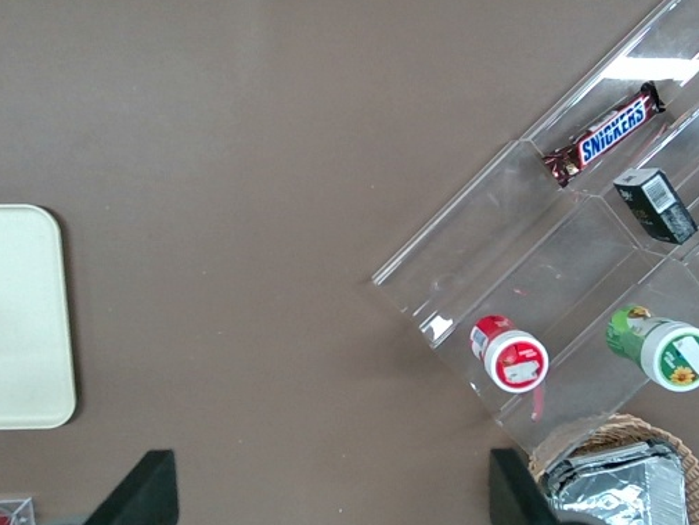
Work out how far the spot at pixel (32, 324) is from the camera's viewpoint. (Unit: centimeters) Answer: about 64.0 cm
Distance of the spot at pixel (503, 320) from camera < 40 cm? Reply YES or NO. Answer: NO
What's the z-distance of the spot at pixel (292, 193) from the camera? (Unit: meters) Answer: about 0.612 m
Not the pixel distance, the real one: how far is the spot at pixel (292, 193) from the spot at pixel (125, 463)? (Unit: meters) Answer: about 0.382 m
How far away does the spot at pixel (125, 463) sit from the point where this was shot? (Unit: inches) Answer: about 26.4 in
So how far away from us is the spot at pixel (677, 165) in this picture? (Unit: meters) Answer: about 0.589 m
